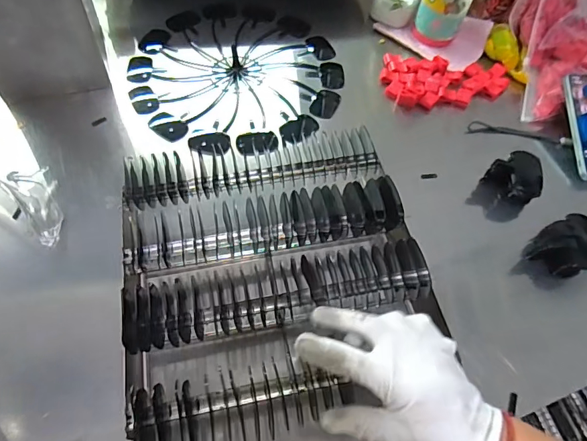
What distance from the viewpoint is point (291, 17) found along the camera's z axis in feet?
2.456

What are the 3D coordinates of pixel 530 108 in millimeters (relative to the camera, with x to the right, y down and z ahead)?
(353, -168, 658)

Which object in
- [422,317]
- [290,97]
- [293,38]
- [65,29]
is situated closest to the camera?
[422,317]

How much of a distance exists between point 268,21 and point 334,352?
0.604m

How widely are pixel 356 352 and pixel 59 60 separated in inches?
20.92

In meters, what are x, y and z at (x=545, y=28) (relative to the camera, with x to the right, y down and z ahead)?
(0.390, -0.298, 0.681)

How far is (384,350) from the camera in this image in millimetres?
344

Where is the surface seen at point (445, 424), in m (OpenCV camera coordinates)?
(0.110, 0.148, 0.321)

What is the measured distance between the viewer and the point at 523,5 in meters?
0.689

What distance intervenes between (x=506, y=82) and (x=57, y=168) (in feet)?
2.204

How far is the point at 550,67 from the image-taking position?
26.31 inches

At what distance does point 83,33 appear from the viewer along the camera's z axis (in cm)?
54.6

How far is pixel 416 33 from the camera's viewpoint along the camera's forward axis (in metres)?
0.752

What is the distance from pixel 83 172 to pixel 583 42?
745mm

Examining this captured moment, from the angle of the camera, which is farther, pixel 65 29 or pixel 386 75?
pixel 386 75

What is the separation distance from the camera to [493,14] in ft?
2.345

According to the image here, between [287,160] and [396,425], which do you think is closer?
[396,425]

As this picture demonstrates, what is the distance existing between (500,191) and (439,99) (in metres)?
0.172

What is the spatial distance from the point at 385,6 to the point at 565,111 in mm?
327

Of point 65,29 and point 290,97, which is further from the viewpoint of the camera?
point 290,97

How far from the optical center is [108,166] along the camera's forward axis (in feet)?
1.846

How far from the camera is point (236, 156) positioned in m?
0.599

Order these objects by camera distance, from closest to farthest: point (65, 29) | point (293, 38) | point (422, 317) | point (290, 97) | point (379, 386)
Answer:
point (379, 386) → point (422, 317) → point (65, 29) → point (290, 97) → point (293, 38)
